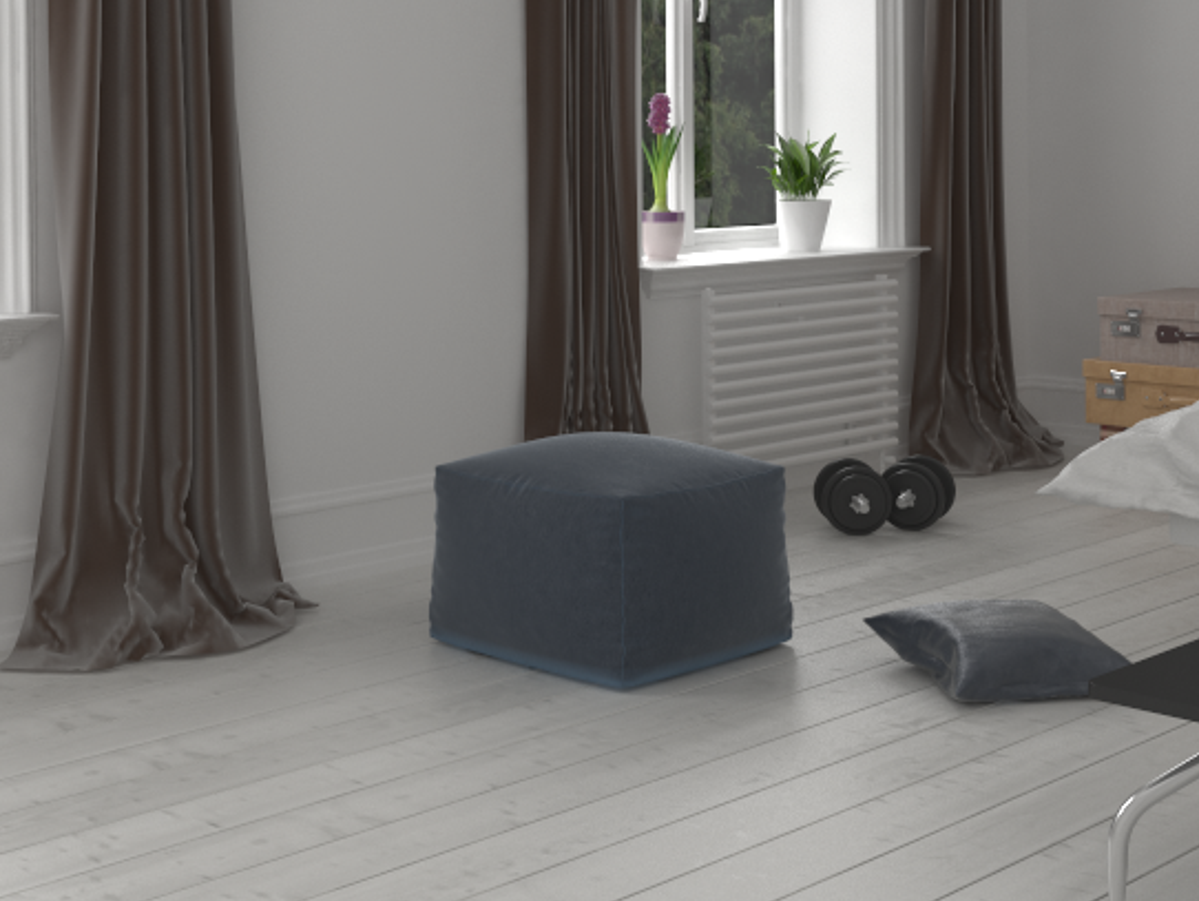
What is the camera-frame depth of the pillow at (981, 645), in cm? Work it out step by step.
Edges: (866, 618), (1127, 664)
True size across the view ≈ 49.8 cm
Size in the image = √((1127 - 866)² + (664 - 618)²) = 265 px
Focal length ≈ 1960 px
Distance = focal length · true size / size in the image = 1960 · 49.8 / 265 = 368.3 cm
